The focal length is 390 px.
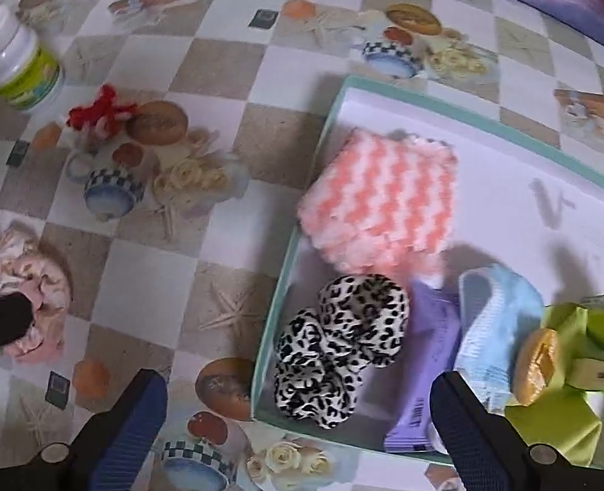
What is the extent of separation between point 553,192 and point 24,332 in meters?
0.355

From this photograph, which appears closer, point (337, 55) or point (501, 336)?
point (501, 336)

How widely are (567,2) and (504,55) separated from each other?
0.146 m

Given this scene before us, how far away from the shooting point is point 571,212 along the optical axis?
0.265 meters

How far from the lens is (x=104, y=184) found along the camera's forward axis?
261mm

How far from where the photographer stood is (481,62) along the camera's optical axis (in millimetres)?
296

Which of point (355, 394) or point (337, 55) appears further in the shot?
point (337, 55)

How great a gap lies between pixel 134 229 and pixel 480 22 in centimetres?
36.5

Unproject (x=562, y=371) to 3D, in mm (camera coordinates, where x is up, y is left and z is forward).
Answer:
(-89, -191, 227)

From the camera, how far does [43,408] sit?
0.221 meters

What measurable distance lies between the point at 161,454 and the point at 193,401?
0.046 meters

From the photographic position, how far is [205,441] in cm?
22.3

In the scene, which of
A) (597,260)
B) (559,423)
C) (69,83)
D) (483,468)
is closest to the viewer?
(483,468)

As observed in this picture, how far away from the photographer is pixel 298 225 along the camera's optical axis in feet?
0.738

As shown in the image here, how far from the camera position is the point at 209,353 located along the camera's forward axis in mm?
237

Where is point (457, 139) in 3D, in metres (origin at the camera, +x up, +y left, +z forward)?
(0.082, -0.118, 0.273)

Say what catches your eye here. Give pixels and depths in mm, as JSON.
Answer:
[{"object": "purple packet", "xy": [421, 378], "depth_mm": 206}, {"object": "teal-rimmed white tray", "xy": [572, 202], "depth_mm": 267}, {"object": "pink-and-white fluffy cloth", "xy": [383, 208], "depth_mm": 220}, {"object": "light-blue cloth", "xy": [497, 322], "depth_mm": 213}, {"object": "leopard-print scrunchie", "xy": [339, 347], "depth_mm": 210}]

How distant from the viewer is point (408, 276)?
0.749 feet
